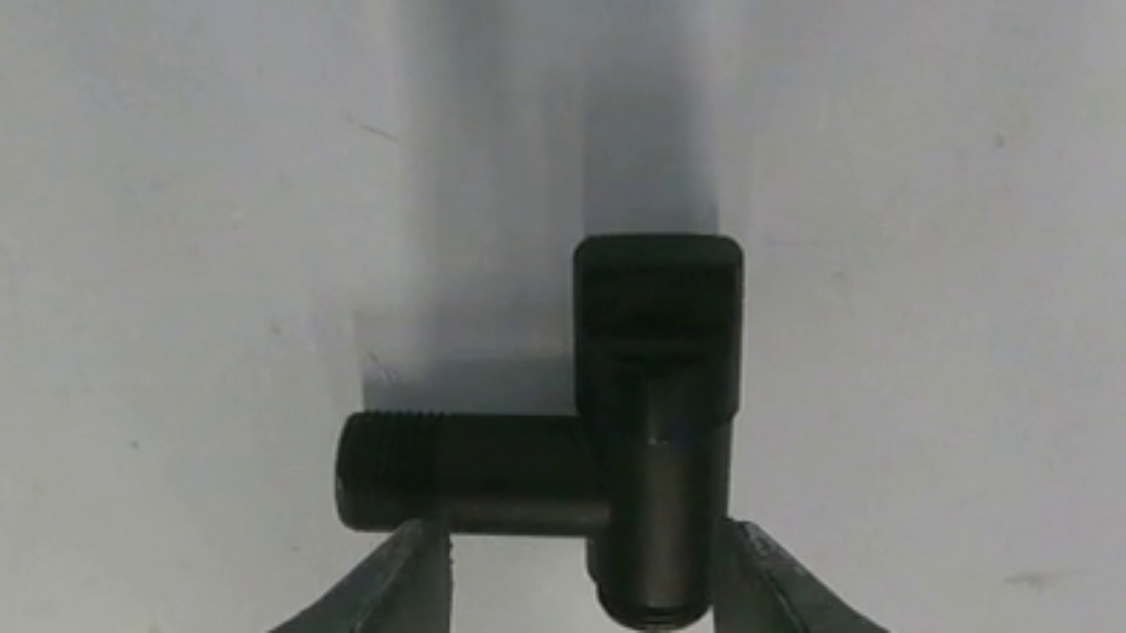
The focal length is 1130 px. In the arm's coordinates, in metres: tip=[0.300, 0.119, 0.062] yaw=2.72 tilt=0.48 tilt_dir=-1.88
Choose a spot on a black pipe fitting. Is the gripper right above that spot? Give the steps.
Black pipe fitting: at (623, 474)
Spot straight below the gripper: (590, 464)
Gap right in the image ≈ 0.004 m
Gap up in the image ≈ 0.000 m
Image right, in the arm's axes = (cos(yaw), sin(yaw)) = (cos(2.72), sin(2.72)) = (-0.912, 0.409)
Image up, in the arm's axes = (-sin(yaw), cos(yaw)) = (-0.409, -0.912)
Move = gap right · image right + gap up · image up = 0.004 · (-0.912, 0.409) + 0.000 · (-0.409, -0.912) = (-0.004, 0.002) m
Target = tip + move = (0.300, 0.119) + (-0.004, 0.002) = (0.296, 0.121) m
Distance to move = √((-0.004)² + 0.002²) = 0.004 m
Lined up (within 0.02 m)? 0.004 < 0.02, so yes
